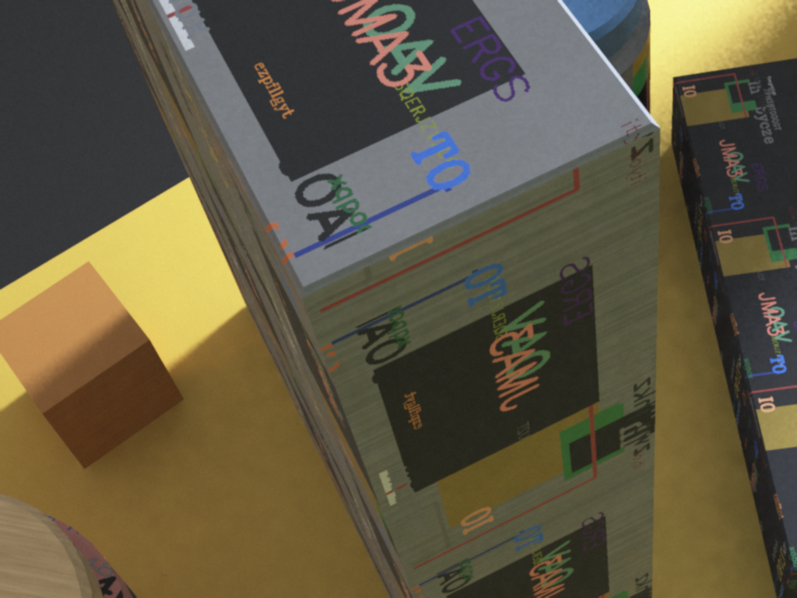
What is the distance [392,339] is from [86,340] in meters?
0.30

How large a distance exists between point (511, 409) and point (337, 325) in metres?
0.05

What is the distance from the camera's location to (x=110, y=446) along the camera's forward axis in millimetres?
492

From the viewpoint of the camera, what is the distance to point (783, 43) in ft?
1.79

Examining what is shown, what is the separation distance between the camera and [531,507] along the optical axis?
0.835 feet

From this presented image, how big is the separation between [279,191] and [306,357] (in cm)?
6.0

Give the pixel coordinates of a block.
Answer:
(86, 364)

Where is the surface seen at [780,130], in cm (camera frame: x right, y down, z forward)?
(12.8, -5.7, 47.8)

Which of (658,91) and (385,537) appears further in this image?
(658,91)

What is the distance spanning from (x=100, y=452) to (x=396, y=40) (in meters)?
0.33

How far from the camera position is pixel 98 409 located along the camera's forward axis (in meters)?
0.47

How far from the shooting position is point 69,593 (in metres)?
0.34

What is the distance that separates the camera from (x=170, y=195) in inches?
21.68

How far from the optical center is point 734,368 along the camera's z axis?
0.45 meters

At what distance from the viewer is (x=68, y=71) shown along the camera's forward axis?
1.90m

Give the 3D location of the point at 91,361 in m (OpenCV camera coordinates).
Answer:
(-0.100, 0.020, 0.465)

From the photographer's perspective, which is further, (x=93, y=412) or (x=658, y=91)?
(x=658, y=91)

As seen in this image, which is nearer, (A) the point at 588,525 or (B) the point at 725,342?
(A) the point at 588,525
